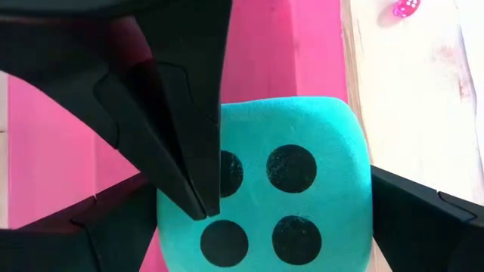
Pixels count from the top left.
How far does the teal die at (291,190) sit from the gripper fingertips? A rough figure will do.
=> The gap is 0.03 m.
